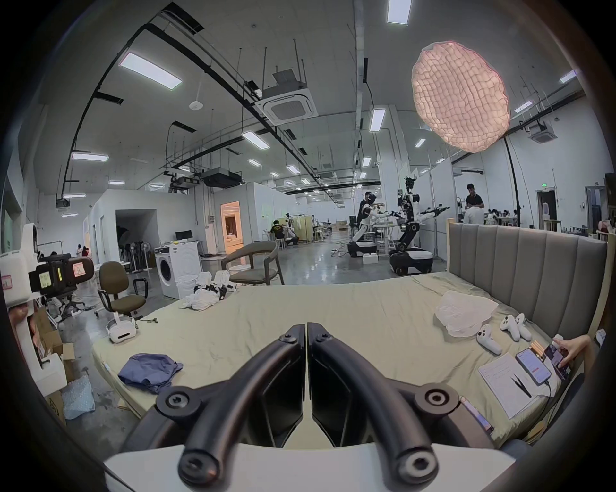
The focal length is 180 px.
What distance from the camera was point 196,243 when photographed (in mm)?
2686

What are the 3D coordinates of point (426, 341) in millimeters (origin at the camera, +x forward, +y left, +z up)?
(486, -406, -328)

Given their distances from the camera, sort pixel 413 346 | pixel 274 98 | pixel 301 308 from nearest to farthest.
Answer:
pixel 413 346, pixel 301 308, pixel 274 98

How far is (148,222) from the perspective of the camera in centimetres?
555.7

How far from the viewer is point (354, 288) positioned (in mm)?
1109

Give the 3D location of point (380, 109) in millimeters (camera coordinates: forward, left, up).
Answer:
(3140, -1620, 3082)

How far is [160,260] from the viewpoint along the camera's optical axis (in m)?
2.309

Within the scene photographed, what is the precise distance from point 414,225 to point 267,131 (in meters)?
4.399

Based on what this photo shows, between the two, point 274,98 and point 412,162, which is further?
point 412,162

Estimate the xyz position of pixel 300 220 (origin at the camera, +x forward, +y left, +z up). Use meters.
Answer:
(7.908, 0.358, 1.135)

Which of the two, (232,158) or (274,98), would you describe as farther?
(232,158)

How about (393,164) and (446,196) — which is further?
(393,164)

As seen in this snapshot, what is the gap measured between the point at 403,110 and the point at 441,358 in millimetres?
8011

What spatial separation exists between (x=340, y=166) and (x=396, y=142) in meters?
3.491

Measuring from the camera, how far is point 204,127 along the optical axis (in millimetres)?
5259

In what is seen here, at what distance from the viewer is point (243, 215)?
24.478 ft

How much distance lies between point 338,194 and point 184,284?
23.986 ft

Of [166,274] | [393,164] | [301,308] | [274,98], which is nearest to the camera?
[301,308]

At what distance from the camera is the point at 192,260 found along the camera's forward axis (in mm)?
2572

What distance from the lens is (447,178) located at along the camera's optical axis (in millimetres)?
2215

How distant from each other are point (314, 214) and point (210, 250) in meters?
4.948

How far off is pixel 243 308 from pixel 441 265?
317.2 centimetres

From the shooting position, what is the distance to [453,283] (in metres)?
0.862
